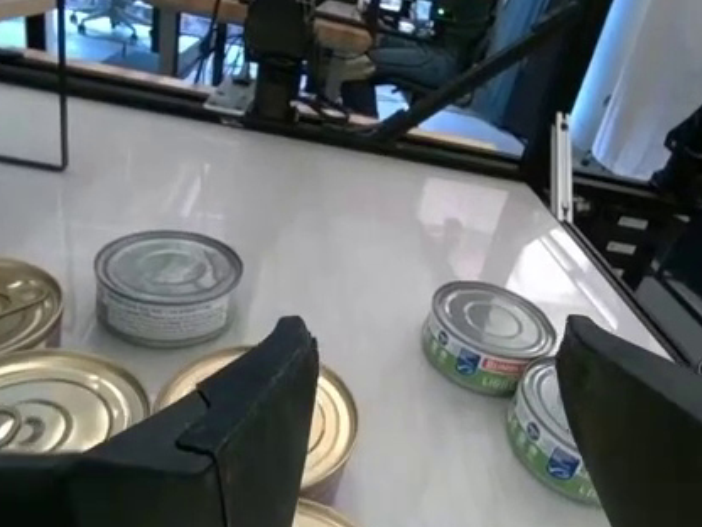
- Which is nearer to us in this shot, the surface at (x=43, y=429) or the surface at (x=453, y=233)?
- the surface at (x=43, y=429)
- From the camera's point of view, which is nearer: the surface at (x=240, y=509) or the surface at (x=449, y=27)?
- the surface at (x=240, y=509)
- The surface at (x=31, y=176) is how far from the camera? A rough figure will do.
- 0.48 m
